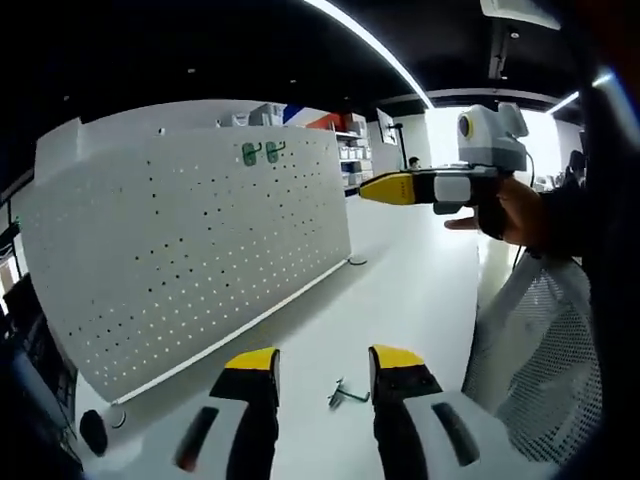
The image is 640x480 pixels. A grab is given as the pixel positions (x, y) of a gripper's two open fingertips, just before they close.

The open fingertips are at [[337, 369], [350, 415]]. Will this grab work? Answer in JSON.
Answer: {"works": true}

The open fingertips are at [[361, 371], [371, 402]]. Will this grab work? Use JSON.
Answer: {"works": false, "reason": "misses"}

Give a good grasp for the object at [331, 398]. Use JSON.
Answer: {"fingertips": [[341, 375], [347, 406]]}

